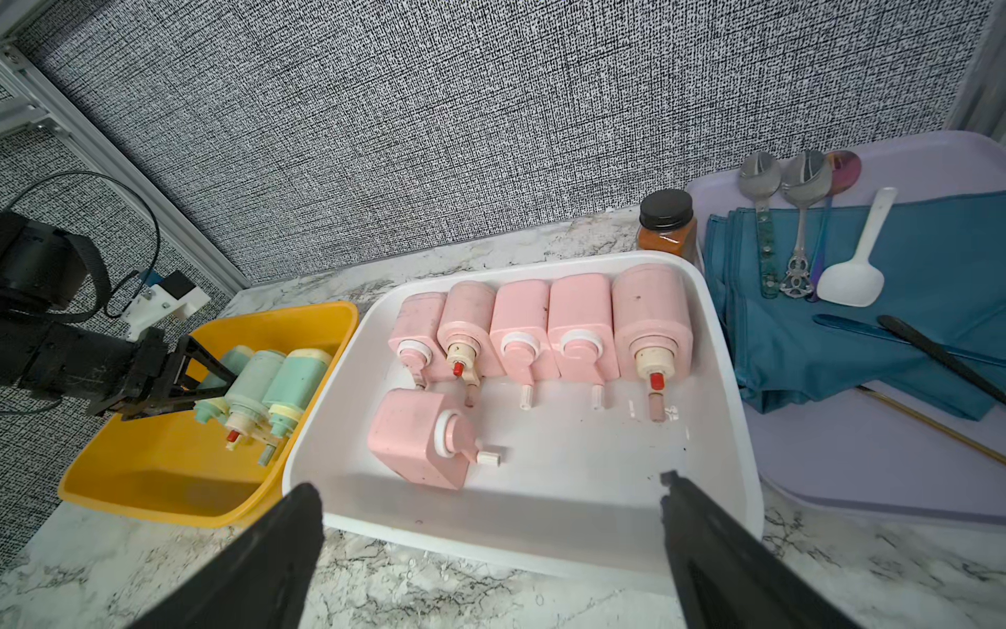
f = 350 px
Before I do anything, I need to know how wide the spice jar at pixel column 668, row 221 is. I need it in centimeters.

approx. 4.8 cm

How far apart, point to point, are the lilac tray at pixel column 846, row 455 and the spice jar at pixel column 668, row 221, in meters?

approx. 0.198 m

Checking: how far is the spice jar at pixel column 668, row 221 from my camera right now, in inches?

approx. 12.2 in

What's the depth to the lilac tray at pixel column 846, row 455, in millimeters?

approx. 241 mm

